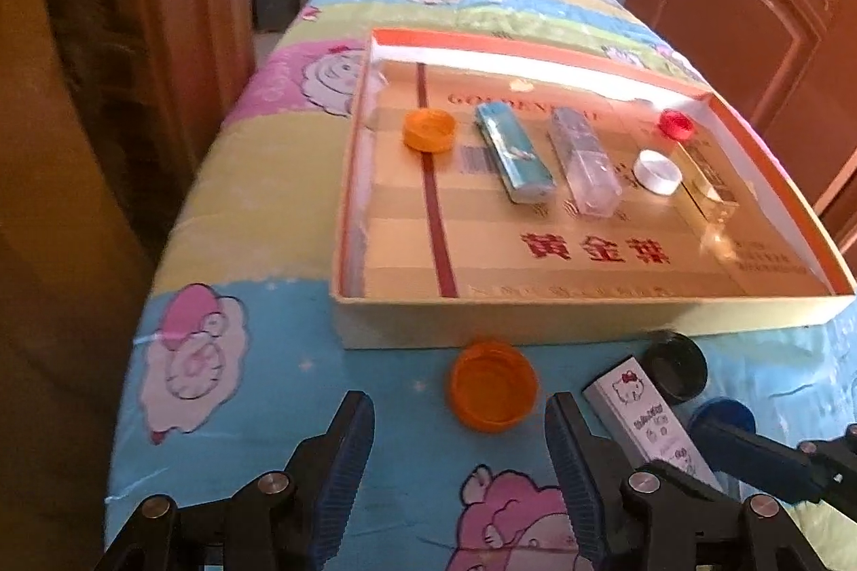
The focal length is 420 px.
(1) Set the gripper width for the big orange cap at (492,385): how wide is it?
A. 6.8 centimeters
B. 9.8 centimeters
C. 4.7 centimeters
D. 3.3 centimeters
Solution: D
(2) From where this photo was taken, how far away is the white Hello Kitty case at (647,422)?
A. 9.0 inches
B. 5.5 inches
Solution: B
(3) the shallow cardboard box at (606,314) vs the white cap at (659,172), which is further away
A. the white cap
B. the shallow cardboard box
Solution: A
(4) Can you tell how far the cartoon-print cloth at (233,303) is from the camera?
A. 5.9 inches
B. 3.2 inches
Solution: A
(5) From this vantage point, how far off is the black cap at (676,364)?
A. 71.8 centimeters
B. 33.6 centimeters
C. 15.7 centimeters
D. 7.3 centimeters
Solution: C
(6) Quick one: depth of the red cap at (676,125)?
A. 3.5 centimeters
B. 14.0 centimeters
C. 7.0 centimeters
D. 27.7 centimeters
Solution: D
